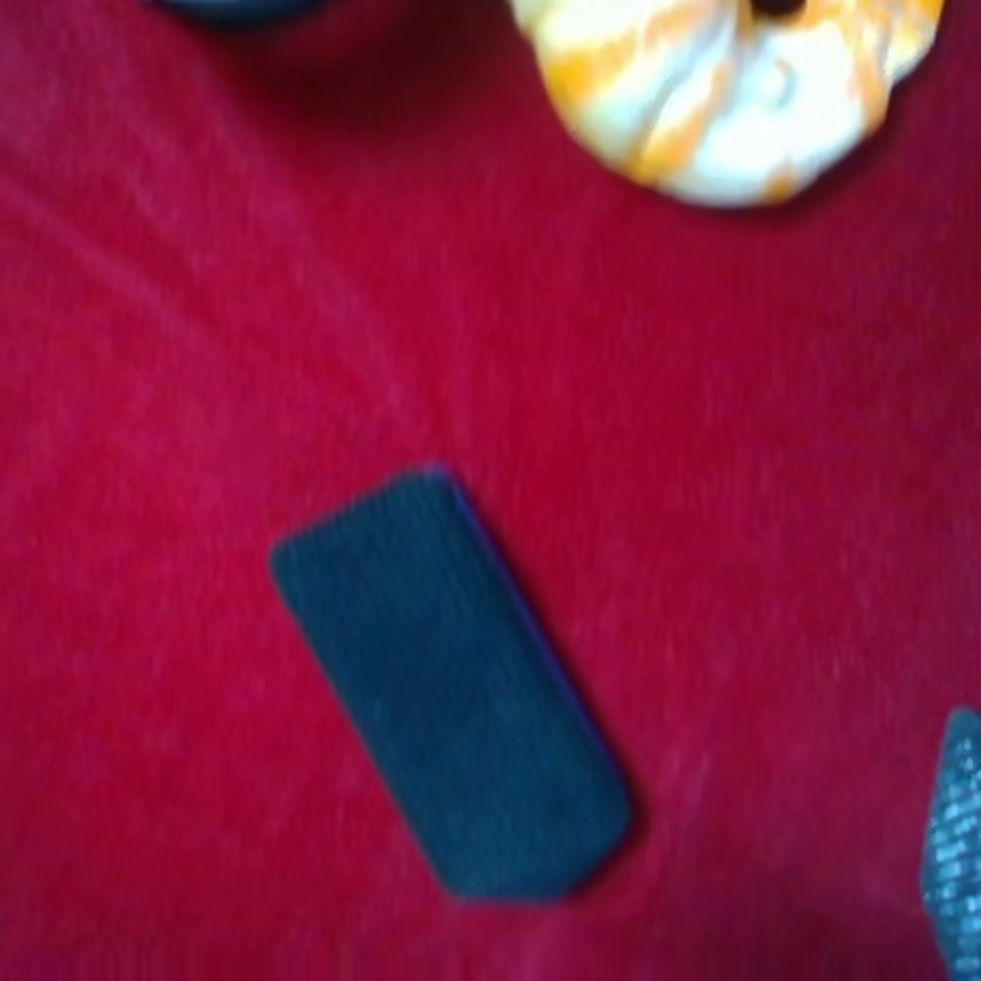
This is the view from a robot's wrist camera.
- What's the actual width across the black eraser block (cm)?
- 5.5 cm
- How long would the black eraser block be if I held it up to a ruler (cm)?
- 11.7 cm
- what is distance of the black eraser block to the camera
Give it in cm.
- 31.8 cm
